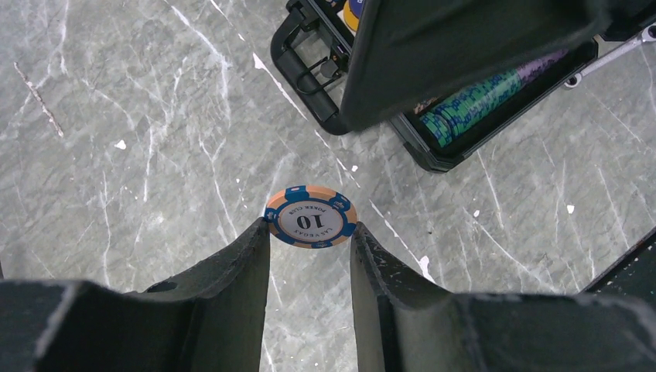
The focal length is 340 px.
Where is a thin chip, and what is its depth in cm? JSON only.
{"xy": [310, 216], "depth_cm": 14.1}
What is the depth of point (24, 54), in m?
0.38
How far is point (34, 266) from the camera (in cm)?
34.9
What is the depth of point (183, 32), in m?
0.38
